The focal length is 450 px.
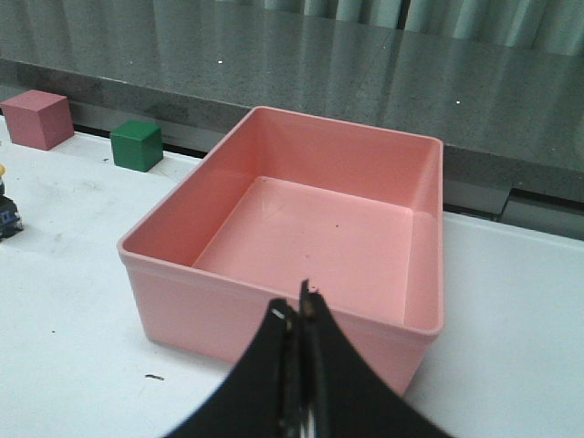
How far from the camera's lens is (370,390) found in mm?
73

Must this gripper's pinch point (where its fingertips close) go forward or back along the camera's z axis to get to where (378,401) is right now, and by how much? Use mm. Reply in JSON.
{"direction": "back", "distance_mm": 47}

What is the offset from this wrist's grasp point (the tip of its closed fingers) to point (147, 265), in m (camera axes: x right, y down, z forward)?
(-0.106, 0.010, 0.212)

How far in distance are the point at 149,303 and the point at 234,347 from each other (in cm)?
7.6

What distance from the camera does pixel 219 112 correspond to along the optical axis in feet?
2.00

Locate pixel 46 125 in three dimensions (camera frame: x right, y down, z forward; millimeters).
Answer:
(-336, -115, 629)

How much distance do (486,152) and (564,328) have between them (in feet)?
0.70

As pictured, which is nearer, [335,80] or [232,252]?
[232,252]

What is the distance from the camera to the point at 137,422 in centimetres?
33.2

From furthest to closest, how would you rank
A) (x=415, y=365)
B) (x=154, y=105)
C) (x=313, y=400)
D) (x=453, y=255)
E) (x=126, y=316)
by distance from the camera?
(x=154, y=105)
(x=453, y=255)
(x=126, y=316)
(x=415, y=365)
(x=313, y=400)

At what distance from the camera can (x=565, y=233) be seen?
22.90 inches

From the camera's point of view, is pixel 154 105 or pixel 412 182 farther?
pixel 154 105

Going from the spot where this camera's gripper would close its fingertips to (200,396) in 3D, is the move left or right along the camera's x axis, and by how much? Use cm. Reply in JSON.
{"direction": "left", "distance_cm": 7.2}

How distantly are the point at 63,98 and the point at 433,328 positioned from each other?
597mm

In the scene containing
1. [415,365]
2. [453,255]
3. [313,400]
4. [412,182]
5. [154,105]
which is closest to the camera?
[313,400]

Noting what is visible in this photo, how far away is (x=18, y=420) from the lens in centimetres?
32.5

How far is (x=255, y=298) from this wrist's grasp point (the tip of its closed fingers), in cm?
20.5

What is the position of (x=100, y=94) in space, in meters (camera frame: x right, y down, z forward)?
(-0.270, -0.163, 0.649)

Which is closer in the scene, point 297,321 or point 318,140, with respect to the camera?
point 297,321

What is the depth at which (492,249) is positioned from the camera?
540 millimetres

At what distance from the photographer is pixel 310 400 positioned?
8.7cm

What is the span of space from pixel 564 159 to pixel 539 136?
6.4 centimetres

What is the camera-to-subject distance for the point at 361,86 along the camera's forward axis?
0.71 meters

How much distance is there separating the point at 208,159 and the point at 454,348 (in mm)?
296

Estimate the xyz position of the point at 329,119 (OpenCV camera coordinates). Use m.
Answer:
(0.050, -0.110, 0.557)

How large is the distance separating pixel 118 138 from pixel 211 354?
1.149 feet

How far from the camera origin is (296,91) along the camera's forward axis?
2.170ft
